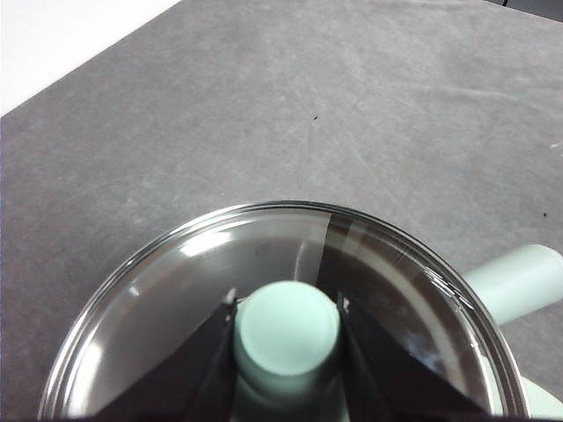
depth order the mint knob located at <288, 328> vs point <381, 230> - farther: Point <381, 230>
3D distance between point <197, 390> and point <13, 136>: 438 millimetres
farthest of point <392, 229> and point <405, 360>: Point <392, 229>
